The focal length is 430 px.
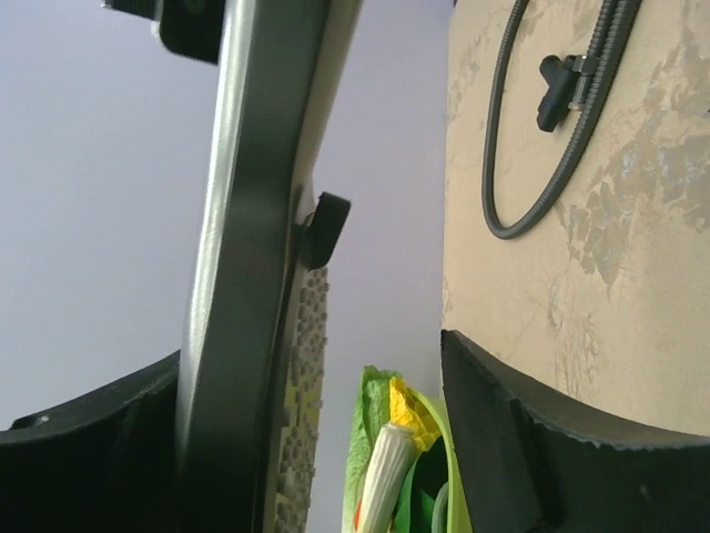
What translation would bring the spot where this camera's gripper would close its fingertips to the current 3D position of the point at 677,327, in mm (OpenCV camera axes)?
(199, 10, 110)

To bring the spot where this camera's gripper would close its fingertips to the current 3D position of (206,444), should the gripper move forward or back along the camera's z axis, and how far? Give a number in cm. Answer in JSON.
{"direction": "back", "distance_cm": 7.3}

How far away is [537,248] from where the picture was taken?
0.44m

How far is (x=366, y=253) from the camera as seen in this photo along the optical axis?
757 mm

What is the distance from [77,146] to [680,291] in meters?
0.79

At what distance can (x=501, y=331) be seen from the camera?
50.1 centimetres

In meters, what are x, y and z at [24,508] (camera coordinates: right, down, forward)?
(-0.045, 0.032, 0.057)

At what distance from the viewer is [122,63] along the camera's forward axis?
0.71 meters

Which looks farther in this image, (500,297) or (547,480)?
(500,297)

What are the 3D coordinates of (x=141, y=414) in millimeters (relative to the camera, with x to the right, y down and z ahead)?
(-44, 29, 85)

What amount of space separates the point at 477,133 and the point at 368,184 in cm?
21.8

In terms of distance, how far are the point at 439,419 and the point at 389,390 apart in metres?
0.12

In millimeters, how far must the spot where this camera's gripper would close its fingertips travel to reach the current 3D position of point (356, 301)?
589

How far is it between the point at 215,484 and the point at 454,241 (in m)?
0.67

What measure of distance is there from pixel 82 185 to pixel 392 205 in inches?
19.82

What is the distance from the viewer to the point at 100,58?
707mm

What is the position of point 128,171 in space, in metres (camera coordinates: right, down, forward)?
(-0.373, -0.157, 0.683)

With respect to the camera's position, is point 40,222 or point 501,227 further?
point 40,222

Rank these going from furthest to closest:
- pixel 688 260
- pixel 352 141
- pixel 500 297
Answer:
pixel 352 141 > pixel 500 297 > pixel 688 260

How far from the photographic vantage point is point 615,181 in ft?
1.07

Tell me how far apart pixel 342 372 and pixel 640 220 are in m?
0.51

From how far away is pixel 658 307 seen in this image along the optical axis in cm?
27.5

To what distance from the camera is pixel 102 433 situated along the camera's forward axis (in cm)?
7.2

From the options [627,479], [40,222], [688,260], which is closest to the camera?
[627,479]

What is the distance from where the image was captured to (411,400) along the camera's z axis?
0.55 m

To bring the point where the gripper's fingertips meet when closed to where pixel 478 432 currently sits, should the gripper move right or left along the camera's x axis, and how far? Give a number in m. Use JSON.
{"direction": "right", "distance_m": 0.037}

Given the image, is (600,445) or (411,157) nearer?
(600,445)
